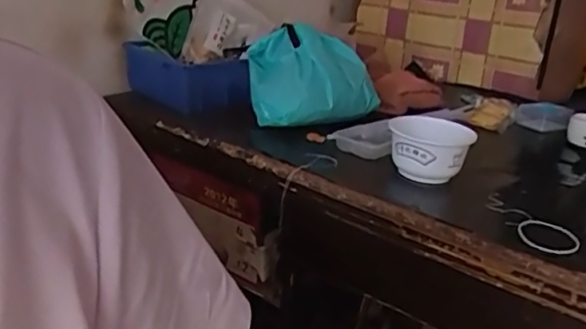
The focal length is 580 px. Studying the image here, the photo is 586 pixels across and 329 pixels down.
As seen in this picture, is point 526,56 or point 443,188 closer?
point 443,188

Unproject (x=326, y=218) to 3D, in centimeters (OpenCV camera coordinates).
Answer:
(4.2, 6.8, 73.1)

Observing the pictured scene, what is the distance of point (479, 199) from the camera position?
72.9 centimetres

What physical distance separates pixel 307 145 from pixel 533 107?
521 mm

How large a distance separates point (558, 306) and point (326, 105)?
0.425 meters

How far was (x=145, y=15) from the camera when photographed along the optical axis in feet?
3.151

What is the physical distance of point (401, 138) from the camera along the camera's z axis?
0.743 metres

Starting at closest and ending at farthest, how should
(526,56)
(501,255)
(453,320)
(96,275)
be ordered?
(96,275), (501,255), (453,320), (526,56)

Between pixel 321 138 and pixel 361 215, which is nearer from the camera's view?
pixel 361 215

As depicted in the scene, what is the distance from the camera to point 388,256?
702mm

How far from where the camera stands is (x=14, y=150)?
0.182m

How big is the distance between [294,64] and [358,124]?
0.438 ft

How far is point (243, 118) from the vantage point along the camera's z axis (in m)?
0.879

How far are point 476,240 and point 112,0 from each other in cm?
69.4

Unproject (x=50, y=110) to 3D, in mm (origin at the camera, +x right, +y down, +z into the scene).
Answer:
(-81, -18, 194)

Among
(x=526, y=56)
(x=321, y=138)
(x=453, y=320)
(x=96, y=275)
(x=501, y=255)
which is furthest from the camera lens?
(x=526, y=56)

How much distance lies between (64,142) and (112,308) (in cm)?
6.3

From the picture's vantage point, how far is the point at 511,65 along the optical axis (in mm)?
1235

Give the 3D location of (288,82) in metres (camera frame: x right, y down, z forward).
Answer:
(-0.007, -0.124, 0.881)

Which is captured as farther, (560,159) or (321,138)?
(560,159)

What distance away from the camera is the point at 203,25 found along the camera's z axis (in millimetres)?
971

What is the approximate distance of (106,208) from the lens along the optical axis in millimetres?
209

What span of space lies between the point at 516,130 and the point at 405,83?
0.245m
